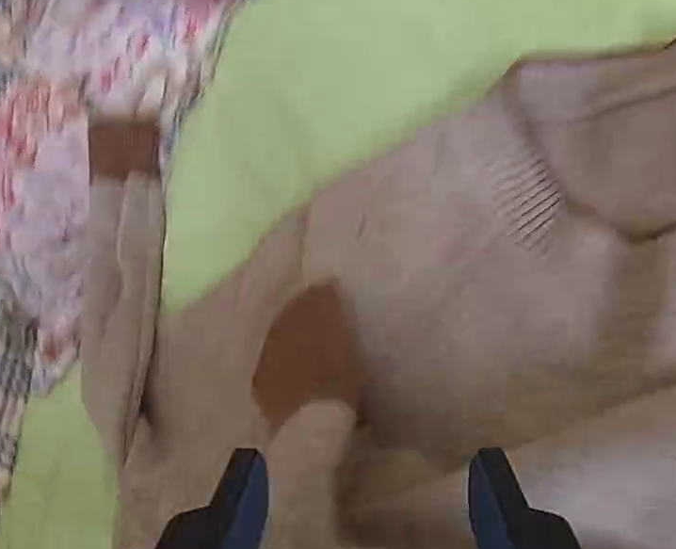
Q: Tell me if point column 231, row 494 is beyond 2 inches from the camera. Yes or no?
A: yes
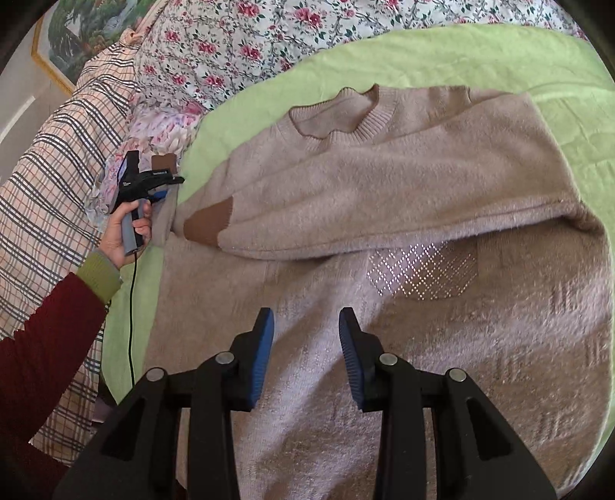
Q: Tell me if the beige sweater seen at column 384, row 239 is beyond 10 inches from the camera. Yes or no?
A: no
